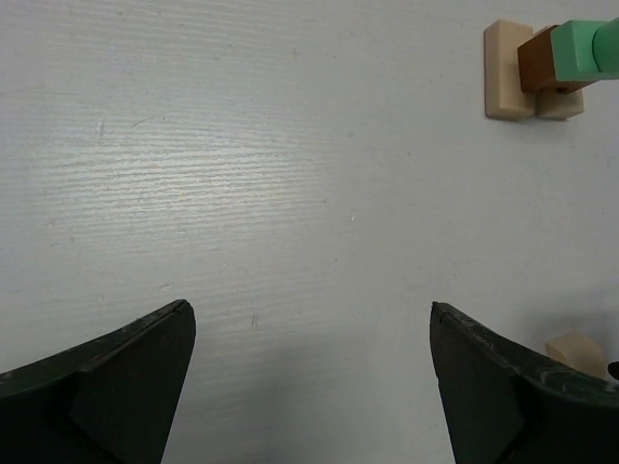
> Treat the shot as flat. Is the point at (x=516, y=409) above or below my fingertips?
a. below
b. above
a
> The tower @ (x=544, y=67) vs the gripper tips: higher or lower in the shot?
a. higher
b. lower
a
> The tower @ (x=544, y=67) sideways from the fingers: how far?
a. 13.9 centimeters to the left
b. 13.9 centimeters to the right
b
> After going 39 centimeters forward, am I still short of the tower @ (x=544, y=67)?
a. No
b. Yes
a
